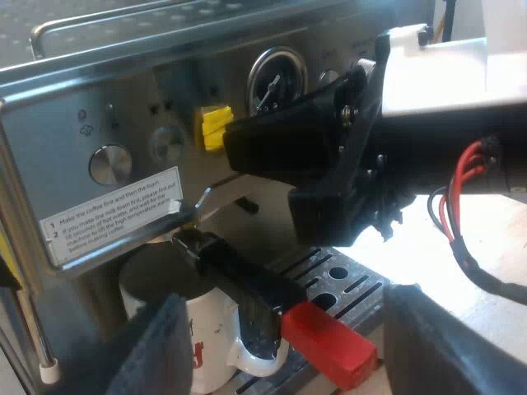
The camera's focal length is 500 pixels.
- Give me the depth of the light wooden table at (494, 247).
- 60.7 centimeters
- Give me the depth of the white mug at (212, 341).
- 34.9 centimeters
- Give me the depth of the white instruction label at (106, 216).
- 23.5 centimeters
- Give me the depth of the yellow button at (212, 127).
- 25.8 centimeters
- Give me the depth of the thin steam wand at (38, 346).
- 35.0 centimeters
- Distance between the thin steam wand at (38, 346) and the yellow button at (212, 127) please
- 21.1 centimeters
